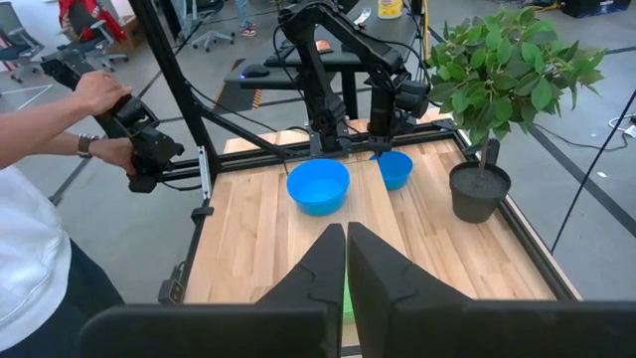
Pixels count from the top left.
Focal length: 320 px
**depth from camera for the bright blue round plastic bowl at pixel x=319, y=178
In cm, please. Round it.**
64

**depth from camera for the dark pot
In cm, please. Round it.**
67

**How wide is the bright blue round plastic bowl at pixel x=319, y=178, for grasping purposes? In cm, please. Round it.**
11

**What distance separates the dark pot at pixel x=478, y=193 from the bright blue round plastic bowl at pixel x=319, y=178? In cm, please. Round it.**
34

